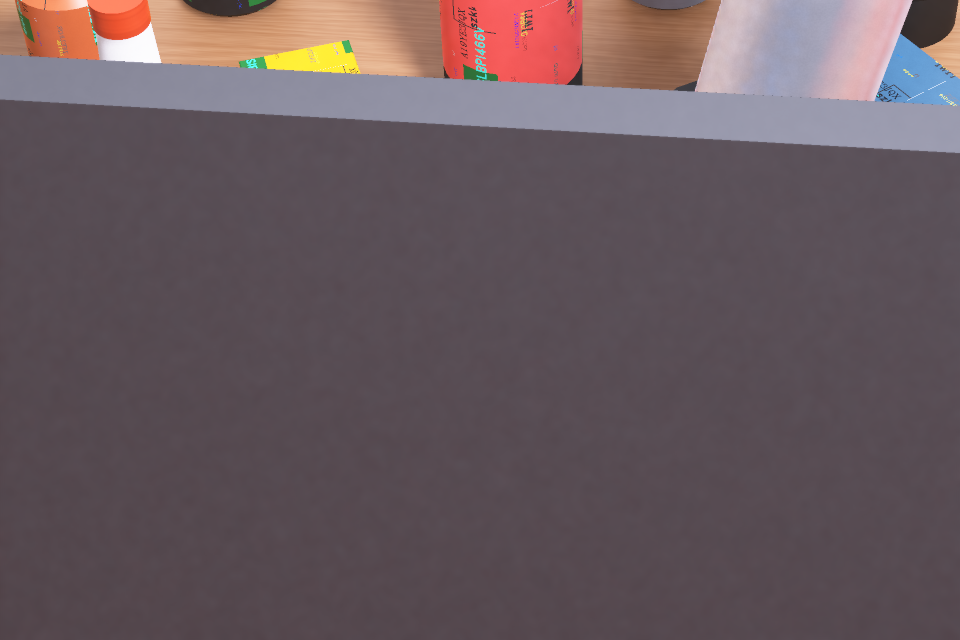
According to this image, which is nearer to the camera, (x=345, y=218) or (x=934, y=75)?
(x=345, y=218)

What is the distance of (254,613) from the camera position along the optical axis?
2.566 ft

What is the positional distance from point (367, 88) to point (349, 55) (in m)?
0.734

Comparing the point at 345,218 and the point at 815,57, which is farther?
the point at 815,57

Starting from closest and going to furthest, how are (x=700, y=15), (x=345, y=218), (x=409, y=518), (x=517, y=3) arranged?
(x=345, y=218) < (x=409, y=518) < (x=517, y=3) < (x=700, y=15)

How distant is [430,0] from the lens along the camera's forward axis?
1408 millimetres

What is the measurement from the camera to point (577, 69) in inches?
50.69

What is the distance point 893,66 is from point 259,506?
697 mm

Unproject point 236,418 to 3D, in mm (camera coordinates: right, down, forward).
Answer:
(-82, 33, 698)

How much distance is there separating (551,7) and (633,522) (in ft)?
1.892

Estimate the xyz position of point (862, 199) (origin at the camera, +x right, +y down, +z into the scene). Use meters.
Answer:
(0.109, -0.034, 0.589)

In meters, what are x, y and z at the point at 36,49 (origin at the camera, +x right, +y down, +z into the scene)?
(-0.269, -0.164, 1.254)

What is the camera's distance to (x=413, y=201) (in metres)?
0.612

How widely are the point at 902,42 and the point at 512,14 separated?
26.6cm

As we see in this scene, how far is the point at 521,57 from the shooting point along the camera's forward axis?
124.7cm

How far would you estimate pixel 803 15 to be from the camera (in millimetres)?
875

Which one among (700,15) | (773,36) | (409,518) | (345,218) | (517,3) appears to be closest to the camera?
(345,218)

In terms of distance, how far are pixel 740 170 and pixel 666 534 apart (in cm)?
17.3

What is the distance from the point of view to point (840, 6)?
86.8 cm

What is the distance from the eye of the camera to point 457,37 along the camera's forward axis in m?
1.254

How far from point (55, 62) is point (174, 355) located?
0.367ft

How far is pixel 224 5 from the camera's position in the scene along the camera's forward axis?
1390 millimetres
